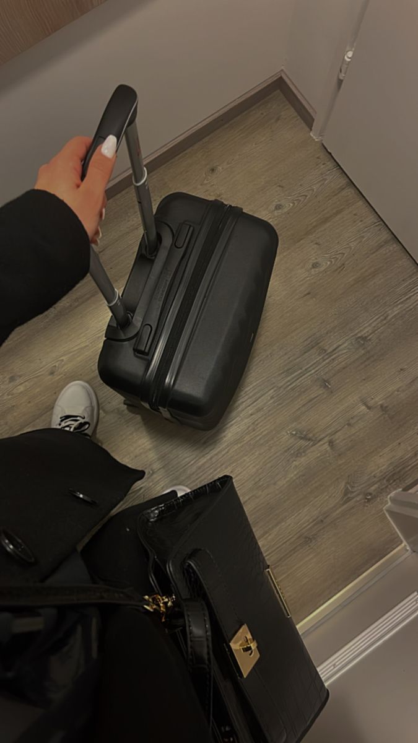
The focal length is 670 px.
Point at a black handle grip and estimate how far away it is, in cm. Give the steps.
Location: (114, 120)
Edges: (81, 179), (132, 88)
Size in the image = √((132 - 81)² + (179 - 88)²) = 104 px
Actual size ≈ 14.2 cm
Depth = focal length · actual size / size in the image = 670 · 14.2 / 104 = 91.5 cm
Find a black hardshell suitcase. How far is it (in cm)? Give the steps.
Location: (183, 296)
Edges: (129, 88), (195, 427)
Size in the image = √((195 - 129)² + (427 - 88)²) = 345 px
Actual size ≈ 64.5 cm
Depth = focal length · actual size / size in the image = 670 · 64.5 / 345 = 125.3 cm
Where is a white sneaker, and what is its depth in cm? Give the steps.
Location: (77, 408)
Edges: (72, 430), (82, 382)
Size in the image = √((82 - 72)² + (430 - 382)²) = 49 px
Actual size ≈ 11.1 cm
Depth = focal length · actual size / size in the image = 670 · 11.1 / 49 = 151.8 cm
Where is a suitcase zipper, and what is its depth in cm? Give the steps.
Location: (187, 304)
Edges: (150, 405), (224, 205)
Size in the image = √((224 - 150)² + (405 - 205)²) = 213 px
Actual size ≈ 39.8 cm
Depth = focal length · actual size / size in the image = 670 · 39.8 / 213 = 125.2 cm
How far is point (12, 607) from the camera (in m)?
0.72
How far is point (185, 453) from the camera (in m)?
1.56
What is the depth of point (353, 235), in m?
1.69
